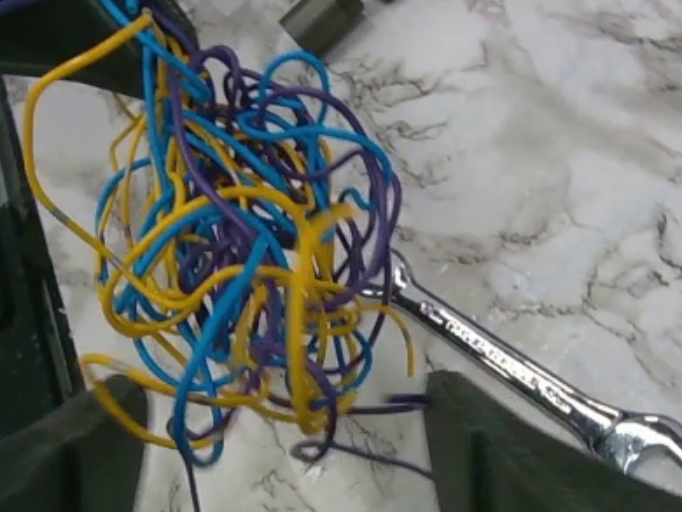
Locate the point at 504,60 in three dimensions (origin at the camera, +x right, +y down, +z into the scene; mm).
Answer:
(75, -90, 325)

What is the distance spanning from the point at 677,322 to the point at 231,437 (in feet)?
0.573

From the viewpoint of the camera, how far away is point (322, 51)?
38.0 cm

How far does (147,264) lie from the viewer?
0.487ft

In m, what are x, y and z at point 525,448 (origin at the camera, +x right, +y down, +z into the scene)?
(0.026, 0.027, 0.096)

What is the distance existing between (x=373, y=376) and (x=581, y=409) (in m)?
0.080

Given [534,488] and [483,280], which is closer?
[534,488]

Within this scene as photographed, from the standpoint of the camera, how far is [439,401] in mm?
138

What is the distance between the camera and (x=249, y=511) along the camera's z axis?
10.29 inches

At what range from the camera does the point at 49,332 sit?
38.1 centimetres

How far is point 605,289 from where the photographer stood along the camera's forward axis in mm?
246

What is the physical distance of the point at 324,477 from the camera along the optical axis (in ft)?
0.837

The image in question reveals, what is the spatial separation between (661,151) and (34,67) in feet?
0.719

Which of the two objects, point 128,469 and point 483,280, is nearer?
point 128,469

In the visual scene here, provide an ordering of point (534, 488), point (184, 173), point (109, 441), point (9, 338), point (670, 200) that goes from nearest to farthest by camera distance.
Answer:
point (534, 488)
point (109, 441)
point (184, 173)
point (670, 200)
point (9, 338)

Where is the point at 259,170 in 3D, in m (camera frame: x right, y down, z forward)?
(-0.019, -0.020, 0.163)

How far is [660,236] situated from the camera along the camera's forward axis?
0.247 metres

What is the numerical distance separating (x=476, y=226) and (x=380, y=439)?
0.095 m

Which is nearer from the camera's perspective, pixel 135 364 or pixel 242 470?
pixel 242 470

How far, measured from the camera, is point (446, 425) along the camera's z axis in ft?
0.433

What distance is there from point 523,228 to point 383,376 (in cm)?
8.0

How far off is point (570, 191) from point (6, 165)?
0.405 metres

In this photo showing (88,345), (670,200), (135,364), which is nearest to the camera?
(670,200)
